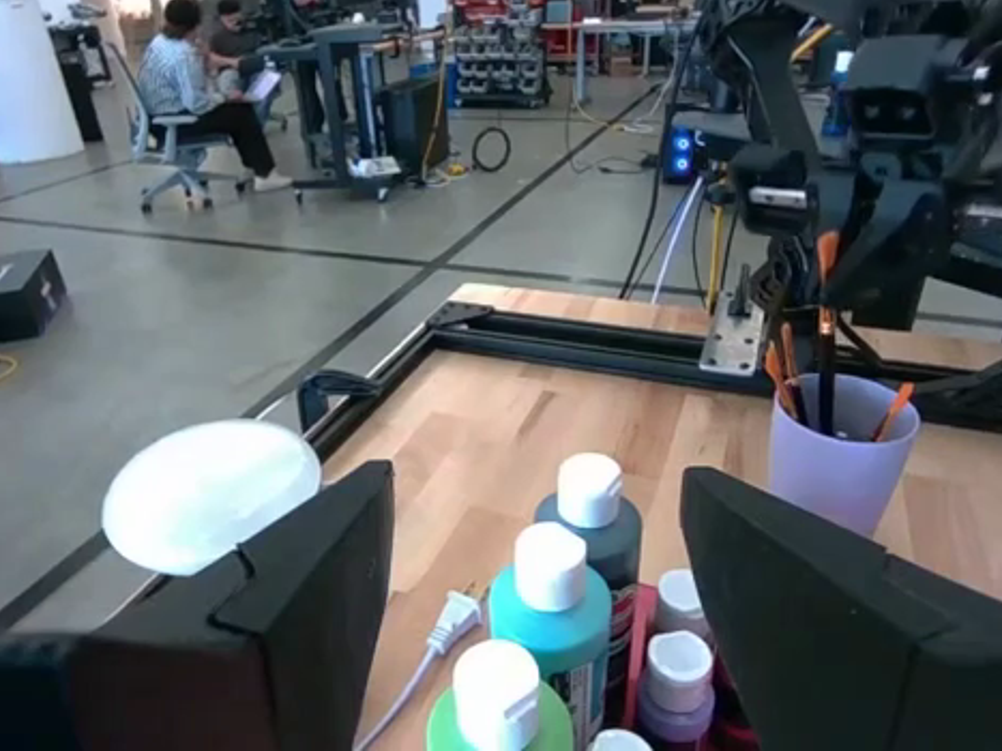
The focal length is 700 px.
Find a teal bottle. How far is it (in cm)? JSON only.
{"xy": [548, 593], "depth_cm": 25.9}
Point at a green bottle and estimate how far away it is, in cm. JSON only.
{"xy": [501, 711], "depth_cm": 20.8}
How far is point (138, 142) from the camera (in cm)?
417.1
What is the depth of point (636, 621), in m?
0.340
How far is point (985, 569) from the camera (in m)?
0.452
